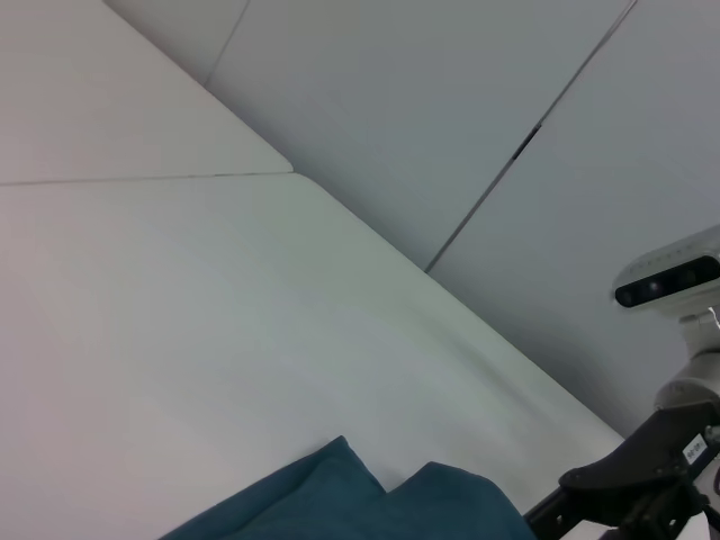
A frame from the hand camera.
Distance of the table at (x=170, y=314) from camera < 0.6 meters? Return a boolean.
true
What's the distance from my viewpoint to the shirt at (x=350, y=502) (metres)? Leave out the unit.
0.382
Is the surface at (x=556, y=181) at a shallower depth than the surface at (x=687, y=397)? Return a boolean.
false
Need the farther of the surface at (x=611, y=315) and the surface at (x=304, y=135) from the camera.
surface at (x=304, y=135)
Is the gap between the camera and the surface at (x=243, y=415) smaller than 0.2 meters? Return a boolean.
false
